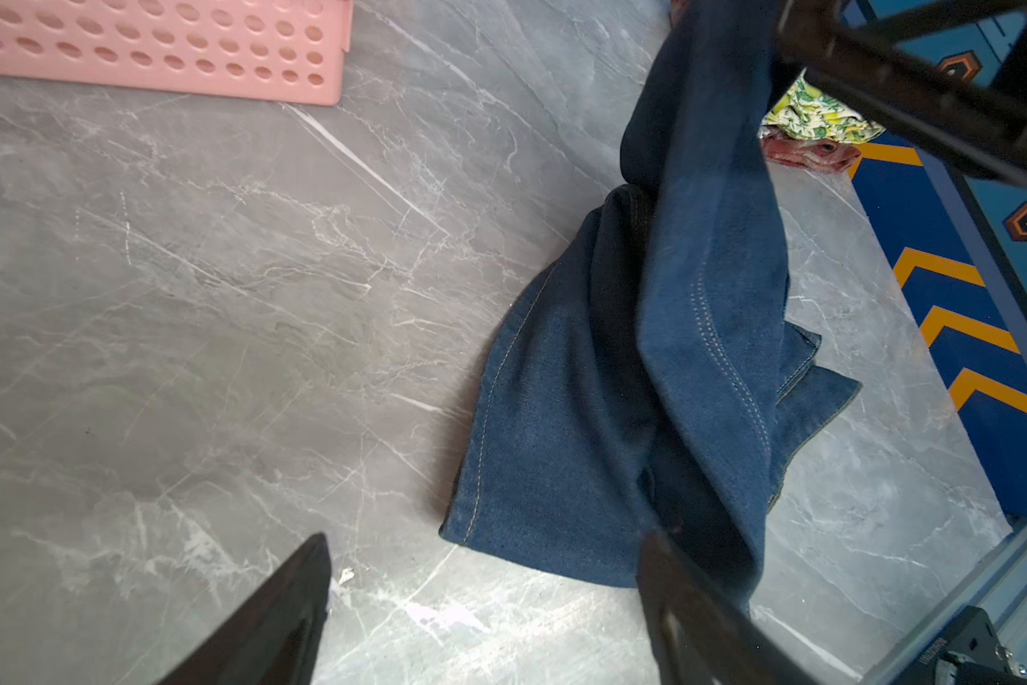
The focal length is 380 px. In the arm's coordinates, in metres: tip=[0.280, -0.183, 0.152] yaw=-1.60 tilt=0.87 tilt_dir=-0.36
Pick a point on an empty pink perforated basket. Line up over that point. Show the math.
Empty pink perforated basket: pixel (149, 53)
Going straight down, the gripper lands at: (394, 514)
Gap right in the image ≈ -0.154 m
Gap up in the image ≈ 0.224 m
Image right, in the arm's axes = (cos(yaw), sin(yaw)) = (cos(-1.60), sin(-1.60)) = (-0.029, -1.000)
Image up, in the arm's axes = (-sin(yaw), cos(yaw)) = (1.000, -0.029)
Move = gap right × image right + gap up × image up = -0.154 × (-0.029, -1.000) + 0.224 × (1.000, -0.029) = (0.228, 0.148) m
Goal = tip + move = (0.280, -0.183) + (0.228, 0.148) = (0.508, -0.035) m
Distance to move = √(0.228² + 0.148²) = 0.272 m
Lined up to begin with (within 0.02 m)? 0.272 ≥ 0.02, so no
